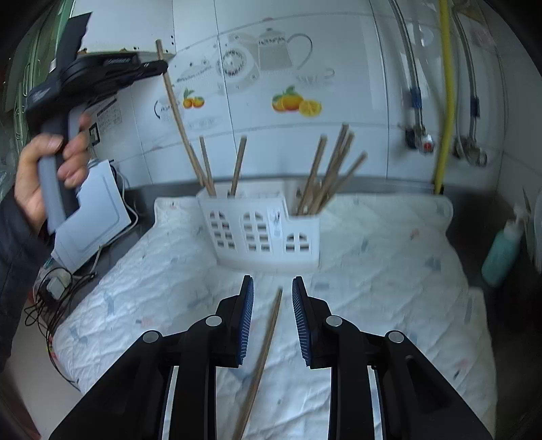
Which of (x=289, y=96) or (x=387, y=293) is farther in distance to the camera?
(x=289, y=96)

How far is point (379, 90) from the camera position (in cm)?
28.8

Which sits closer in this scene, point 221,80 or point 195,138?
point 221,80

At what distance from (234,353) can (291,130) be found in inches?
16.30

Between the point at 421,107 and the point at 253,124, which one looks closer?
the point at 421,107

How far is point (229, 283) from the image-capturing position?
34.8 centimetres

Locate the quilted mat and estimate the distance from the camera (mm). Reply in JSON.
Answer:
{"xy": [389, 298], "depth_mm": 267}

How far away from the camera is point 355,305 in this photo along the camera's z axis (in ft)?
0.893

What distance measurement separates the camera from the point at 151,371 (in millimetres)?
49

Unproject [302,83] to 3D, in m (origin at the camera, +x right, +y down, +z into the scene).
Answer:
(0.062, -0.286, 0.328)

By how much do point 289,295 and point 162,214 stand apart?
1.546 ft

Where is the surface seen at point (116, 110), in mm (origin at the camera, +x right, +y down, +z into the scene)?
(-513, -401, 465)

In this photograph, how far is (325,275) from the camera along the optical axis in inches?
13.12

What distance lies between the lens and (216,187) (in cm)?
36.2

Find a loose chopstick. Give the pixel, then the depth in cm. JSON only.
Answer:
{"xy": [262, 358], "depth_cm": 22.1}

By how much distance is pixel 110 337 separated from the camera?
0.805 feet

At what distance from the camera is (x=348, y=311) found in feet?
0.874

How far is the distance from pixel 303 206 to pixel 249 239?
0.333 feet

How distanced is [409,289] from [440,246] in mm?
160
